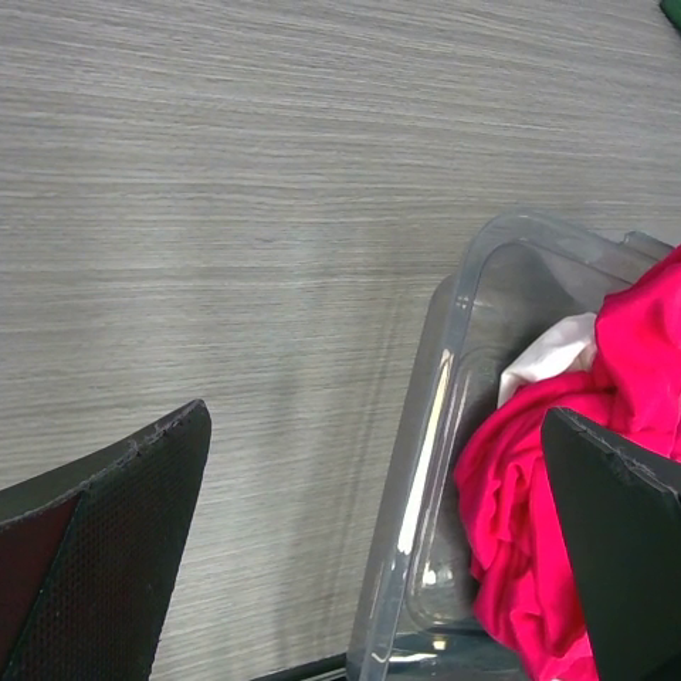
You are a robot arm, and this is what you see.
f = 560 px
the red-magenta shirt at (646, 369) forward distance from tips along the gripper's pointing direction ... 0.113 meters.
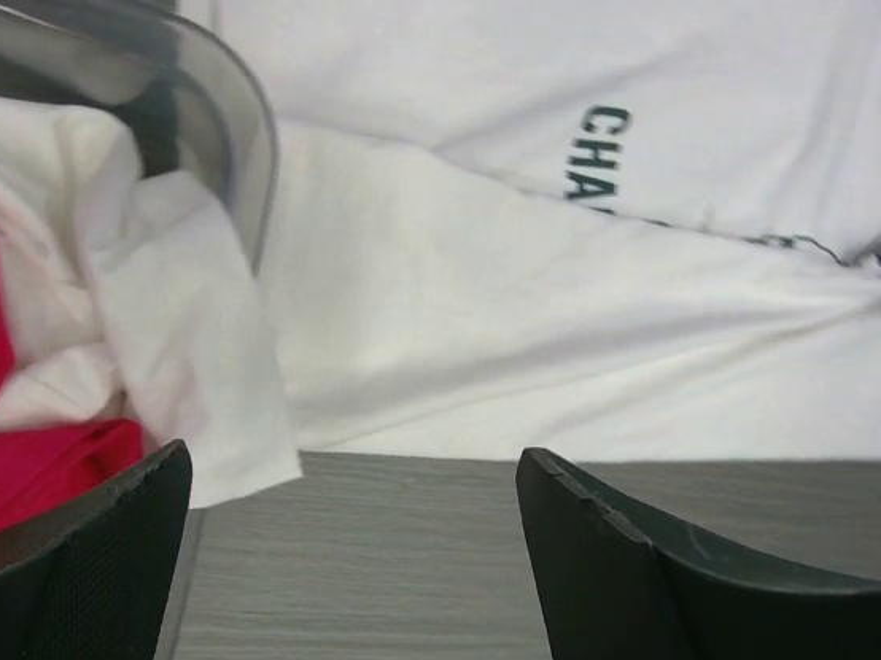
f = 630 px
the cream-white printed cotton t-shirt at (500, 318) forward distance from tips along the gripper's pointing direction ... 0.154 meters.
